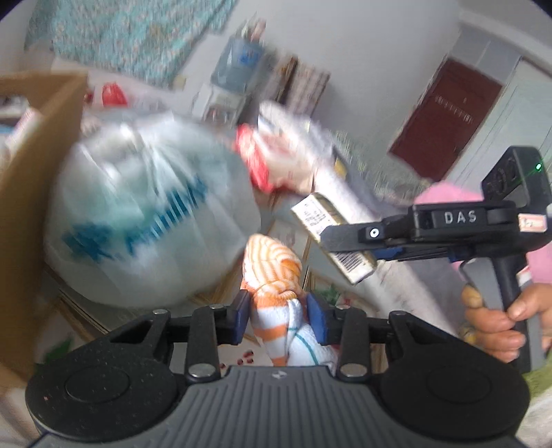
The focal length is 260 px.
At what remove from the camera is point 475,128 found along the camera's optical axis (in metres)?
1.851

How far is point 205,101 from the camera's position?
143.7 cm

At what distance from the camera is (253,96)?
62.71 inches

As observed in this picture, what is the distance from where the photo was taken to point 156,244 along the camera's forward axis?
0.161 m

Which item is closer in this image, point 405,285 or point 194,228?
point 194,228

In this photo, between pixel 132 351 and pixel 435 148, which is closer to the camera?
pixel 132 351

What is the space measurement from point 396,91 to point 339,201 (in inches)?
92.66

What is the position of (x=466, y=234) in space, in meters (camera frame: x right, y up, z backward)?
(0.107, 0.001, -0.119)

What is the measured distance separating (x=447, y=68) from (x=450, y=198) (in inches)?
101.89

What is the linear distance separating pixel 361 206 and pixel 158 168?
14.20 inches

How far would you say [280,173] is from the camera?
44.4cm

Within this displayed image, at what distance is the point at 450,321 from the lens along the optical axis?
0.313m

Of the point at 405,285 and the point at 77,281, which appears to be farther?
the point at 405,285

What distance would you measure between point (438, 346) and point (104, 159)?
229 millimetres

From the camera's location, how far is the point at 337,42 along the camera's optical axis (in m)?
1.543

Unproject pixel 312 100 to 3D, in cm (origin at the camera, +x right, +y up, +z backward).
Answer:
(23.1, 98.5, -168.5)

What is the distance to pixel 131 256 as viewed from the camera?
0.502 ft

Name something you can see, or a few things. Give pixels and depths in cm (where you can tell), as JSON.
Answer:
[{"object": "gold tissue pack", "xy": [314, 215]}, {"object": "red-and-white packet", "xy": [276, 162], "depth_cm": 44.3}, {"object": "orange-and-white striped sock", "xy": [273, 276], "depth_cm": 14.1}, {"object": "open cardboard box", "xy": [38, 193]}]
